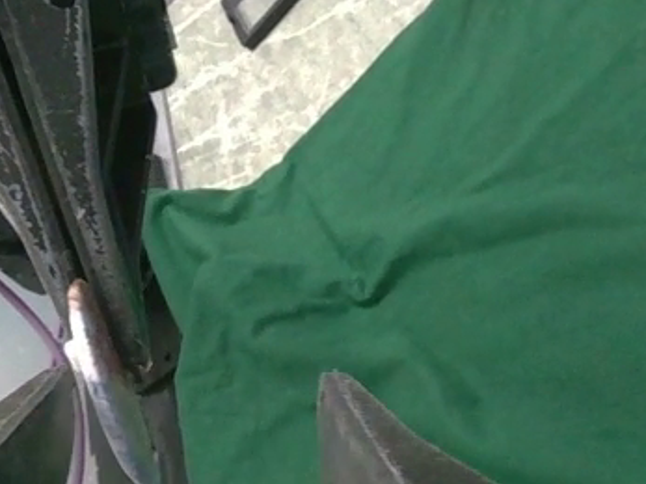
How far back from the lens is the brooch at pixel (103, 375)? Answer: Its depth is about 15.1 cm.
Say which is nearer to the lens: the point at (28, 334) or the point at (203, 352). Answer: Should be the point at (203, 352).
Can you tell me whether the point at (242, 470) or the point at (257, 108) is closer to the camera? Answer: It looks like the point at (242, 470) is nearer.
